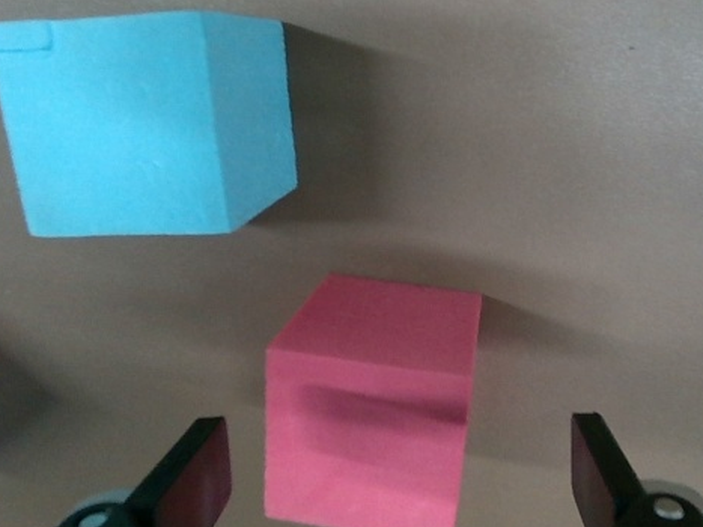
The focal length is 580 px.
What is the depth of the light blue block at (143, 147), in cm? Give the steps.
Physical size ≈ 5.8 cm
Opposite edges: (135, 15), (149, 234)
Apparent size = √((149 - 135)² + (234 - 15)²) = 219 px
Distance = focal length · physical size / apparent size = 580 · 5.8 / 219 = 15.4 cm
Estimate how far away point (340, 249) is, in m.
0.218
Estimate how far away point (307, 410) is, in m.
0.169
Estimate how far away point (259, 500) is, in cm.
25.1
